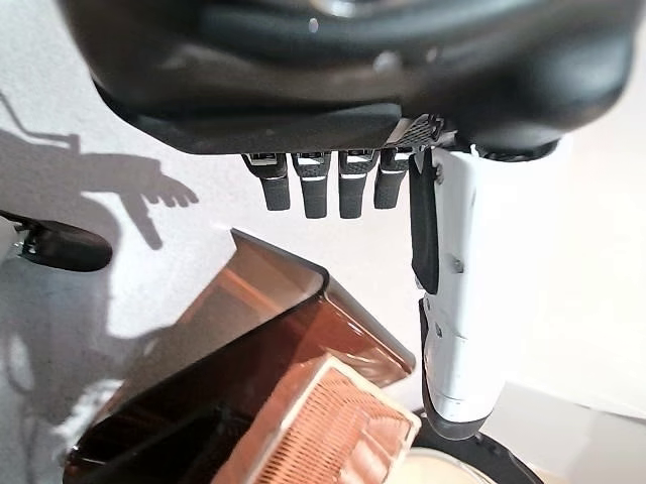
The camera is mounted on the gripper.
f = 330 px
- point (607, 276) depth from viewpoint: 1260 mm
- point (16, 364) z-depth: 450 mm
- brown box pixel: (252, 373)
